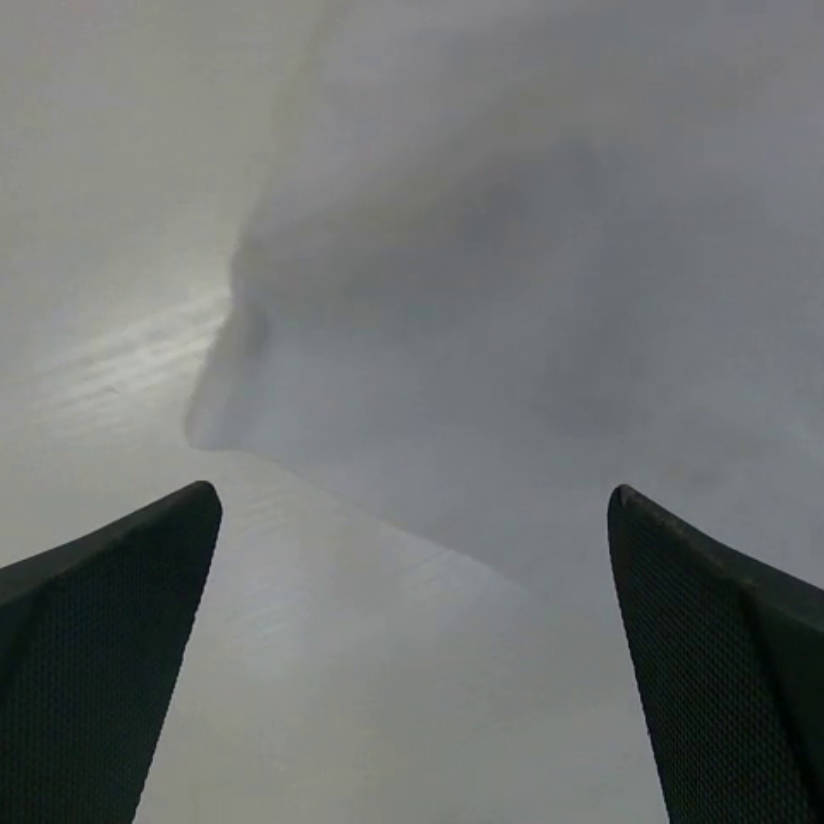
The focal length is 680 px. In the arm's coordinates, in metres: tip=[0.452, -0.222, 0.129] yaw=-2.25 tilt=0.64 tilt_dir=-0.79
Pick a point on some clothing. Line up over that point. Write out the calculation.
Clothing: at (625, 258)
Spot straight below the gripper: (395, 389)
Gap right in the image ≈ 0.086 m
Gap up in the image ≈ 0.050 m
Image right, in the arm's axes = (cos(yaw), sin(yaw)) = (cos(-2.25), sin(-2.25)) = (-0.628, -0.778)
Image up, in the arm's axes = (-sin(yaw), cos(yaw)) = (0.778, -0.628)
Move = gap right × image right + gap up × image up = 0.086 × (-0.628, -0.778) + 0.050 × (0.778, -0.628) = (-0.015, -0.098) m
New position = tip + move = (0.452, -0.222) + (-0.015, -0.098) = (0.437, -0.320) m
Distance to move = √((-0.015)² + (-0.098)²) = 0.099 m
Lined up before the move (within 0.02 m)? 0.099 ≥ 0.02, so no
